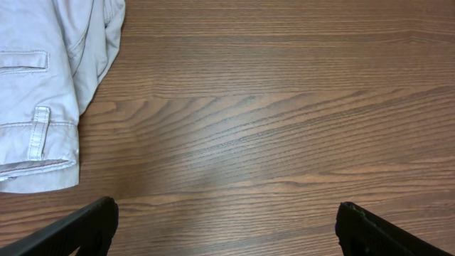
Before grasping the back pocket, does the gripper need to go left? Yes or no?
yes
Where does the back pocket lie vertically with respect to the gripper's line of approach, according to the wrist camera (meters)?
0.032 up
